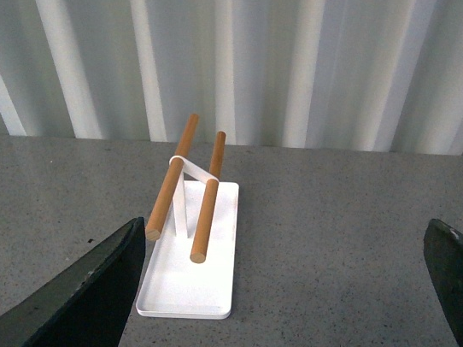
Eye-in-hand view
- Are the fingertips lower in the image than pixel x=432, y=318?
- no
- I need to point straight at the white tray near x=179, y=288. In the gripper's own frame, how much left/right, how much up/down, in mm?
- left 95 mm / down 271 mm
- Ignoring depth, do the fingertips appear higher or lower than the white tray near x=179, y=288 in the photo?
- higher
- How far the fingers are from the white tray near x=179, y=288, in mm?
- 351 mm
